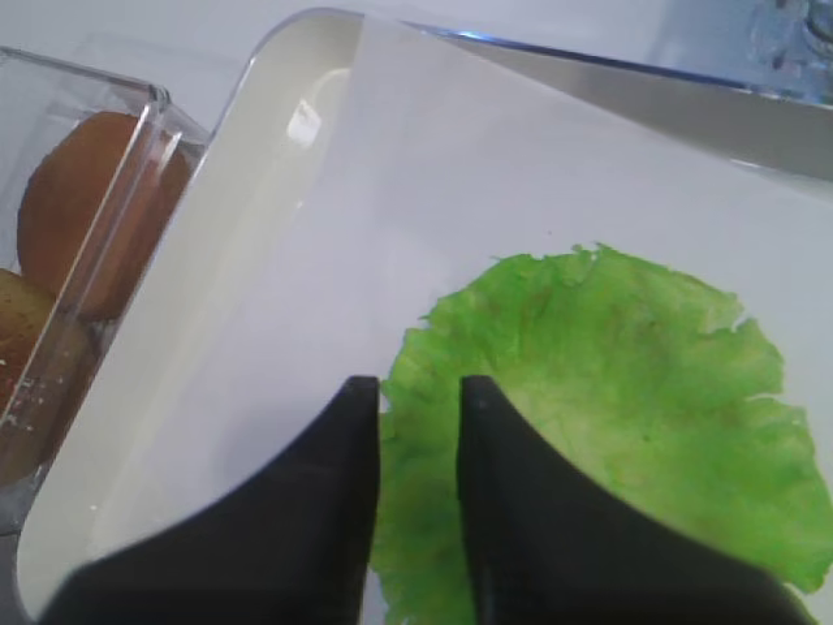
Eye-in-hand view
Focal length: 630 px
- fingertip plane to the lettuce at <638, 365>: 1.0in.
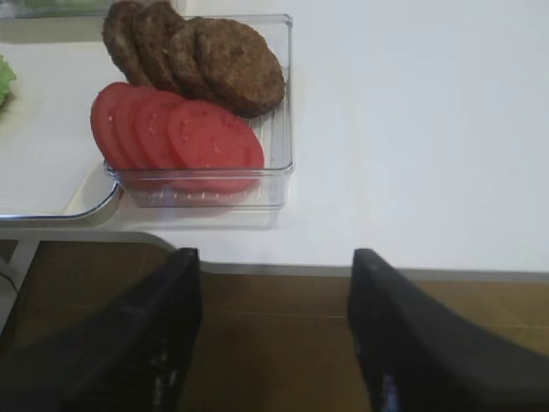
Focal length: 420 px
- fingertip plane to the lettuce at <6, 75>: 11.9in.
